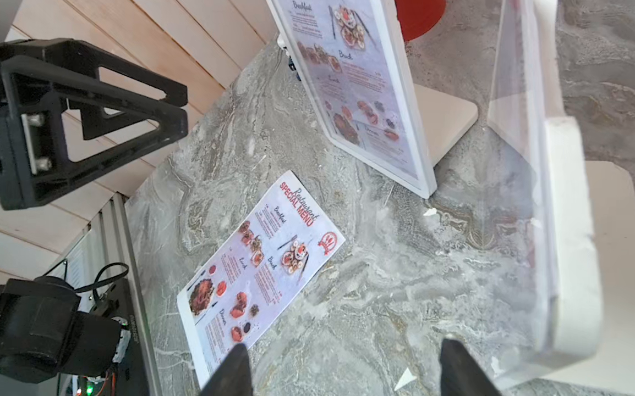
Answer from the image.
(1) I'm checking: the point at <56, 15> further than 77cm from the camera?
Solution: nope
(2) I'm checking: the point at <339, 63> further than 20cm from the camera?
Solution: yep
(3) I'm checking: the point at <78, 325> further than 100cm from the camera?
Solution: nope
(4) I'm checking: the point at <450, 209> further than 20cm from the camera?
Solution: yep
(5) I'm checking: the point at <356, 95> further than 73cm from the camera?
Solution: nope
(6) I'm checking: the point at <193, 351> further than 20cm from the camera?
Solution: yep
